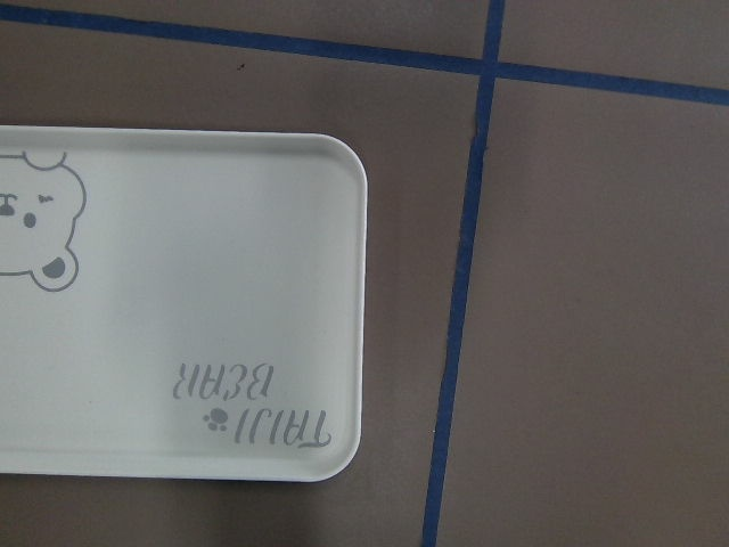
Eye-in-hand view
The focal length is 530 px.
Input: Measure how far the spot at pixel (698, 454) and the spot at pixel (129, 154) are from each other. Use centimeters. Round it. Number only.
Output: 43
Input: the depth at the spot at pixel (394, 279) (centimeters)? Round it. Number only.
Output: 35
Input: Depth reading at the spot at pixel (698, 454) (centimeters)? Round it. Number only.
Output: 36
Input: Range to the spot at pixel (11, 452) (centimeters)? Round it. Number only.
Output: 35
